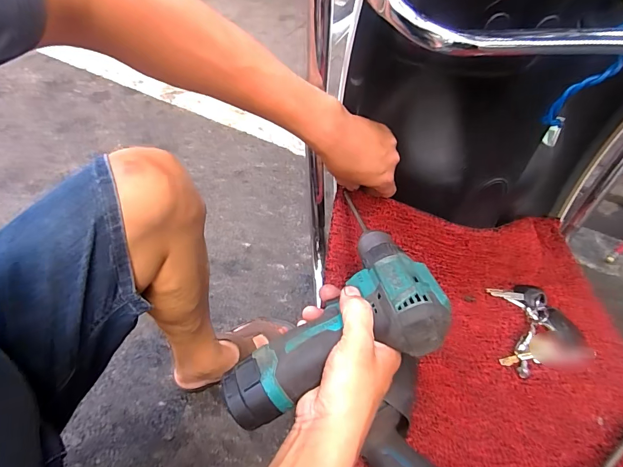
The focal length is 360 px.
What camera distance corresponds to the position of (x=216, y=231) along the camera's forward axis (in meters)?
0.97

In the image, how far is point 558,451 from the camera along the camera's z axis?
38.7cm

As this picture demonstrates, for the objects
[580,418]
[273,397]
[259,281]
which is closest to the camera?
[273,397]

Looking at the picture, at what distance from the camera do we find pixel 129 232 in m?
0.35

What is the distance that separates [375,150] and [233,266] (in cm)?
58.8

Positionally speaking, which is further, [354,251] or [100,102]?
[100,102]

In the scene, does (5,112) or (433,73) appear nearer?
(433,73)

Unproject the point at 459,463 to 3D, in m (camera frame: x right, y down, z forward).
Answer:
(0.153, 0.237, 0.375)

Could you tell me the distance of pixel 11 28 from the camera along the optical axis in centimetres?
22.4

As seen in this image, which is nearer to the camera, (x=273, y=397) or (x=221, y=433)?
(x=273, y=397)

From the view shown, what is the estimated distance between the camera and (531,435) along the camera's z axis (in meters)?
0.40

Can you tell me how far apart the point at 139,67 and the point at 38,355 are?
29.9 cm

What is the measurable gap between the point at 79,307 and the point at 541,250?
2.043 ft

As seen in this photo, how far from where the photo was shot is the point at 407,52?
415 mm

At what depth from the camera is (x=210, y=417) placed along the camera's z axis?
2.247 ft

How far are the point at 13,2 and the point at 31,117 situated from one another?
1282 millimetres

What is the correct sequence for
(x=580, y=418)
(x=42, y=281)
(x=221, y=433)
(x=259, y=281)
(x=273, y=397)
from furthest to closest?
(x=259, y=281) → (x=221, y=433) → (x=580, y=418) → (x=42, y=281) → (x=273, y=397)

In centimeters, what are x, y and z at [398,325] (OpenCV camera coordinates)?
(7.0, 7.3, 29.1)

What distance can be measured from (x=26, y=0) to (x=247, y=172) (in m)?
0.90

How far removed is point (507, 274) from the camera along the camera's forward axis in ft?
1.77

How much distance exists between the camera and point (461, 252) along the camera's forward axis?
1.594 ft

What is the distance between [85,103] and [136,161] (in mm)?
1200

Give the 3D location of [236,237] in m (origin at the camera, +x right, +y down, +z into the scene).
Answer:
(-0.198, 0.011, 0.958)
